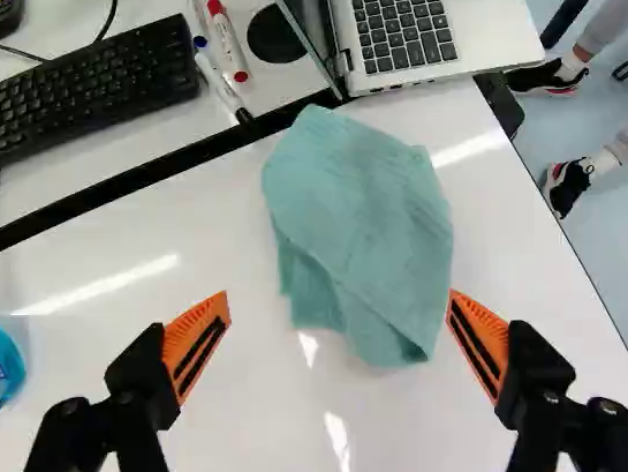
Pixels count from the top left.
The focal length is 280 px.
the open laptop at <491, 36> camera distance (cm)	29
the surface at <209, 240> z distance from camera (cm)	32
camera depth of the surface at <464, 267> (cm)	27
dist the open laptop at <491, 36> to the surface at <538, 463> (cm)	39
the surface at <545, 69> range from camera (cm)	101
